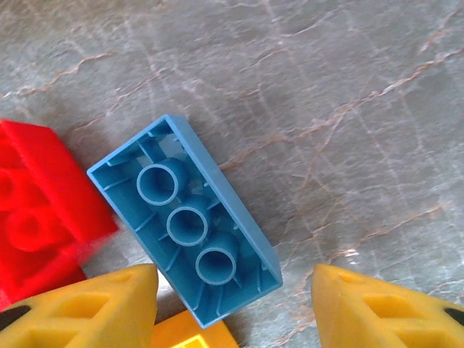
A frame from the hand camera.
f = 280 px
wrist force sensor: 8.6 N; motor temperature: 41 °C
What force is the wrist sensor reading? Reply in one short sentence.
The wrist force sensor reads 8.6 N.
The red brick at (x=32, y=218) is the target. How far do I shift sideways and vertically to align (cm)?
left by 6.9 centimeters and up by 1.7 centimeters
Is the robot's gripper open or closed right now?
It's open.
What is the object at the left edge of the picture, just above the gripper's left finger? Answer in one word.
Brick
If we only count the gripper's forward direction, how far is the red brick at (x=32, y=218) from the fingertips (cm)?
approximately 1.0 centimeters
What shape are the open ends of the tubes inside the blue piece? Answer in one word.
Round
